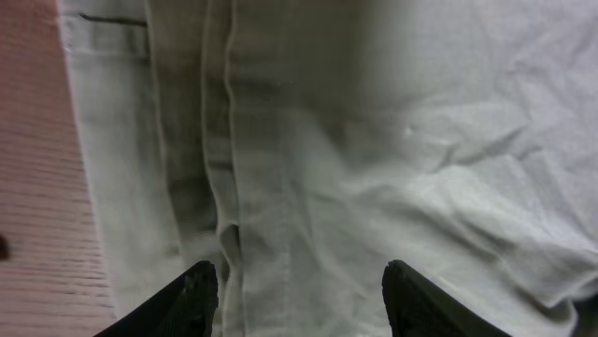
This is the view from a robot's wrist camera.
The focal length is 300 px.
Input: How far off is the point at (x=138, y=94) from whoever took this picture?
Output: 5.1 inches
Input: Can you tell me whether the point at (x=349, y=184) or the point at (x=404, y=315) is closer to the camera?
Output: The point at (x=404, y=315)
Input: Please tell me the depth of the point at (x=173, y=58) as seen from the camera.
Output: 5.0 inches
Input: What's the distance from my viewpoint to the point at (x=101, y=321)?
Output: 5.9 inches
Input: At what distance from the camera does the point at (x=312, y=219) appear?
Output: 6.0 inches
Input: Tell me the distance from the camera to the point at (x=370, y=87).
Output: 5.6 inches
